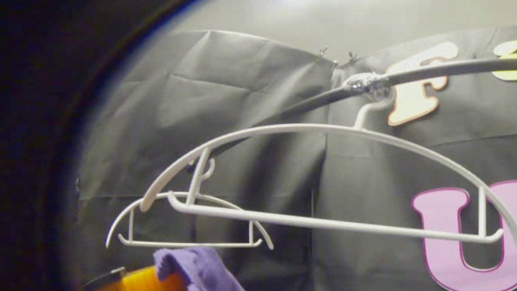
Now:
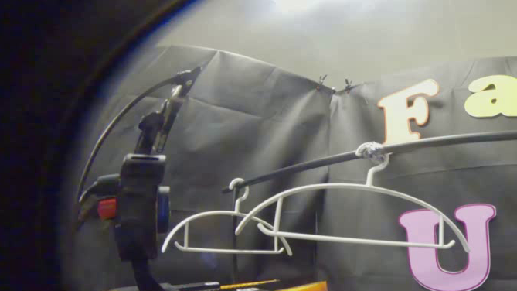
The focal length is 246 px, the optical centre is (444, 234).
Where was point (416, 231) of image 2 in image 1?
[434, 216]
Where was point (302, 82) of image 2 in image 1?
[299, 54]
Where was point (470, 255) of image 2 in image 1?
[505, 248]
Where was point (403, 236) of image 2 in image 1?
[417, 223]
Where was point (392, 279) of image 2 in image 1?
[404, 277]
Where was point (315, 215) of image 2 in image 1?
[311, 198]
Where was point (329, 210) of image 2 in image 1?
[326, 192]
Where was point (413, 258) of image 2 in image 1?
[431, 252]
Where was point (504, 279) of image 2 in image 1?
out of view
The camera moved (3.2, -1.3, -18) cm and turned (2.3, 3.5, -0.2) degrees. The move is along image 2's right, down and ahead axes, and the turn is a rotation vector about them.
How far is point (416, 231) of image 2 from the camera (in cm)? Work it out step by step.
Match in image 1: (434, 216)
Lens distortion: small
Corrected for the turn = (434, 216) rotated by (-2.3, -3.5, 0.2) degrees = (419, 226)
Shift in y = 226 - 231 = -5 px, too small to triangulate
Depth by eye ≈ 78.8 cm
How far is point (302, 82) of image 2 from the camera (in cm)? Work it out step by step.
Match in image 1: (299, 54)
Lens distortion: too large to triangulate
Depth by eye ≈ 74.6 cm
